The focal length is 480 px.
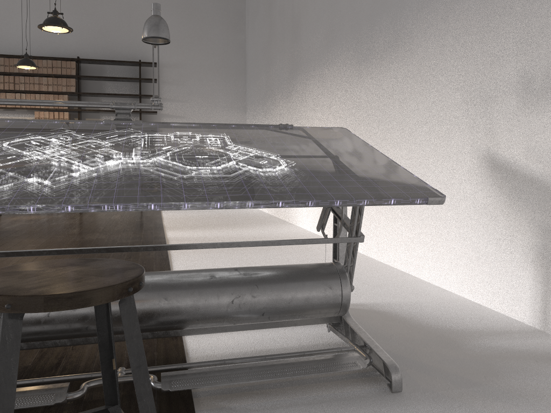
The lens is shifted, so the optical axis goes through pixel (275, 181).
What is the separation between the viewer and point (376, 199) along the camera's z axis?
1.48m

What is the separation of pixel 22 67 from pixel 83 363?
588cm

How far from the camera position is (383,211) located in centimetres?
354

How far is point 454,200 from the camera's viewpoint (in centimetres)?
270

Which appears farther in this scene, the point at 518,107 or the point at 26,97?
the point at 26,97

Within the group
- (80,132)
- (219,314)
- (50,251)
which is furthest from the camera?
(80,132)

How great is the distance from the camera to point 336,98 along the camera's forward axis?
442 cm

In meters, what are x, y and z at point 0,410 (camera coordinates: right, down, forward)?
(-0.44, 0.36, 0.76)

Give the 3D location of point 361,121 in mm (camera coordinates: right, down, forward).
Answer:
(705, -493, 3892)

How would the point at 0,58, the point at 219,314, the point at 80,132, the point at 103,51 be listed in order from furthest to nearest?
the point at 103,51 → the point at 0,58 → the point at 80,132 → the point at 219,314

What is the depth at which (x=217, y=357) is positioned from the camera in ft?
5.91

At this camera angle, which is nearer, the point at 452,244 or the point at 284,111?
the point at 452,244

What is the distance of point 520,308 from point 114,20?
25.5ft

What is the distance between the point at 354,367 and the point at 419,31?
2.27 m

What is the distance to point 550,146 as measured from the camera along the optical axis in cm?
205

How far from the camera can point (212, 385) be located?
1.42 meters

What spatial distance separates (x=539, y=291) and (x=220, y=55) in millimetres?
7331

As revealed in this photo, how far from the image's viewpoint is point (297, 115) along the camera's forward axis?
5.60m

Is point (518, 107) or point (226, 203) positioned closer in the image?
point (226, 203)

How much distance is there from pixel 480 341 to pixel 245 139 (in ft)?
4.22

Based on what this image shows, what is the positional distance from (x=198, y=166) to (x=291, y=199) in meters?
0.39

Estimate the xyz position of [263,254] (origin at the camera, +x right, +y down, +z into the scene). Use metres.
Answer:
(-0.09, 0.59, 3.86)

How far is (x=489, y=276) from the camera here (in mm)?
2428
